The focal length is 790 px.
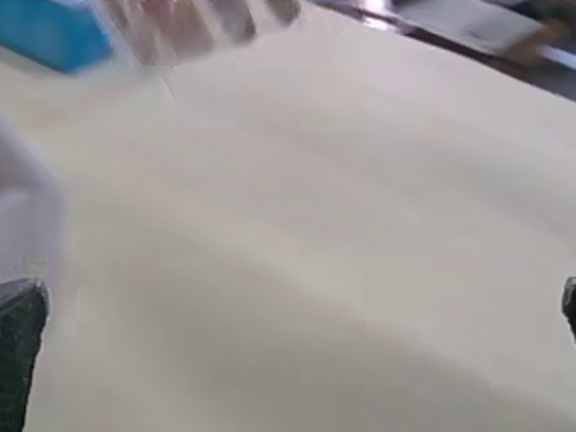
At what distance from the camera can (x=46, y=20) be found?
47.6 cm

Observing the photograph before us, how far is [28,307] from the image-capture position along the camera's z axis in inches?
3.65

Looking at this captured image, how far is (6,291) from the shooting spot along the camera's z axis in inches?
3.60

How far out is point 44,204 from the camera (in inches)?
10.28
